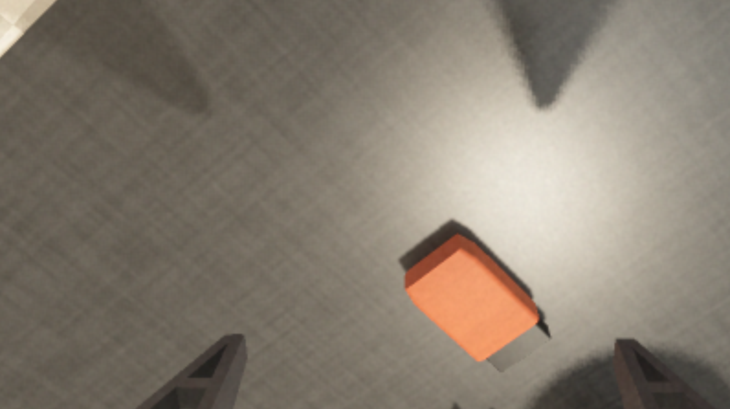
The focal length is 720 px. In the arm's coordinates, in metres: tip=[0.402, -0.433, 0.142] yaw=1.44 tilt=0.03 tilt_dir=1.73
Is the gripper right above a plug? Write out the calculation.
Plug: pixel (475, 303)
Going straight down, the gripper lands at: (426, 209)
Error right in the image ≈ 0.015 m
Error up in the image ≈ -0.026 m
Image right, in the arm's axes = (cos(yaw), sin(yaw)) = (cos(1.44), sin(1.44)) = (0.130, 0.991)
Image up, in the arm's axes = (-sin(yaw), cos(yaw)) = (-0.991, 0.130)
Move = error right × image right + error up × image up = 0.015 × (0.130, 0.991) + (-0.026) × (-0.991, 0.130) = (0.028, 0.011) m
New position = tip + move = (0.402, -0.433) + (0.028, 0.011) = (0.430, -0.422) m
Distance to move = √(0.028² + 0.011²) = 0.030 m
Lined up (within 0.02 m)? 0.030 ≥ 0.02, so no
